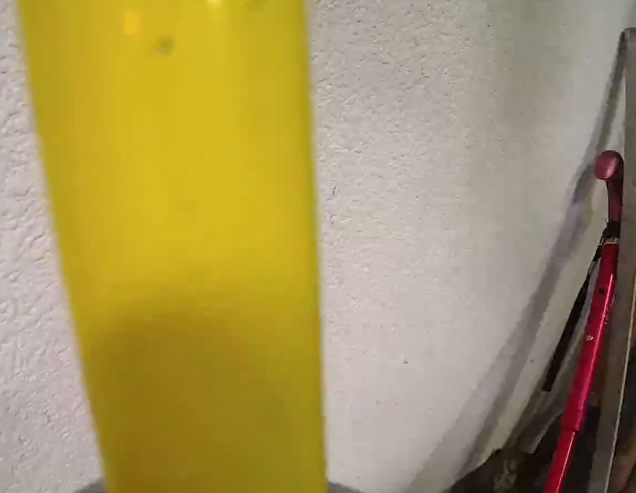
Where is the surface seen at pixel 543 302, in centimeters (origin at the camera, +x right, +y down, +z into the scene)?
(26.8, 6.2, 65.4)

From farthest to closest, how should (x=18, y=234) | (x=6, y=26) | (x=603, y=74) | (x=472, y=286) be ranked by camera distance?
(x=603, y=74) > (x=472, y=286) > (x=18, y=234) > (x=6, y=26)

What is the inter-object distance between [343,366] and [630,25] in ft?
1.48

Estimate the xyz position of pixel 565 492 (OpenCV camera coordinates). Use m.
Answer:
(0.302, 0.286, 0.621)

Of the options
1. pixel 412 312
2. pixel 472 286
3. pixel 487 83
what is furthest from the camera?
pixel 472 286

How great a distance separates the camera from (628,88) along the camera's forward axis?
1.766 feet

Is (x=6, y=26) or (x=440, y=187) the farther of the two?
(x=440, y=187)

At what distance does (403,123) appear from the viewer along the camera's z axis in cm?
32.7

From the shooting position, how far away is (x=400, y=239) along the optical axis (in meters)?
0.37

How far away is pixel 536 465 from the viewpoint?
29.83 inches

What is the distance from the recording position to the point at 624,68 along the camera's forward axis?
0.56m

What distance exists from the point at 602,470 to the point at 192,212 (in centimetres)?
67.1

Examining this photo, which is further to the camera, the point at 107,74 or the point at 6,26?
the point at 6,26

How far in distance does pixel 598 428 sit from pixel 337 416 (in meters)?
0.35

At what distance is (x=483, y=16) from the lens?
0.35 m

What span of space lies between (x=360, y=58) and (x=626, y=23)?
396 millimetres

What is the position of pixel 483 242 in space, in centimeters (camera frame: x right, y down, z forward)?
(14.0, -0.5, 46.8)

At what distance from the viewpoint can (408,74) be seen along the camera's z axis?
1.029 ft

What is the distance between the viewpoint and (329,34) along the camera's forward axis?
0.855ft

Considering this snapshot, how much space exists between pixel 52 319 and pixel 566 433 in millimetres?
493

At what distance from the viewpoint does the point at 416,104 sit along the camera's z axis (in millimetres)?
330

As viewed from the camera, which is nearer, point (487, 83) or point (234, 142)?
point (234, 142)
